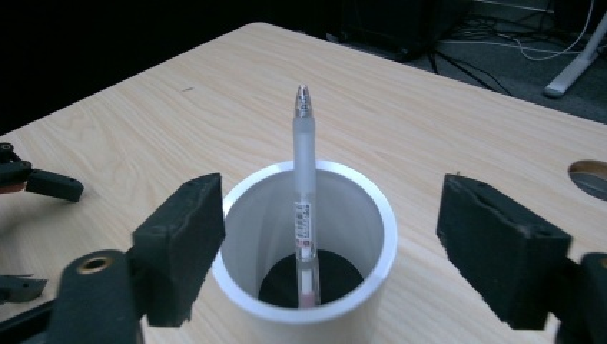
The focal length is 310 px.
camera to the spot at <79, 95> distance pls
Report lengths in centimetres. Depth: 80.7 centimetres.
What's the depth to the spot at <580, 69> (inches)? 55.0 inches, roughly.
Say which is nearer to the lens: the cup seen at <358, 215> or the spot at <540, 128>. It looks like the cup seen at <358, 215> is nearer.
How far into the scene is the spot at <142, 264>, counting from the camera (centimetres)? It's roughly 6.4 centimetres from the lens.
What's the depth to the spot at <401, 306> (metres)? It's about 0.205 metres away.
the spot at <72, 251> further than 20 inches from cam no
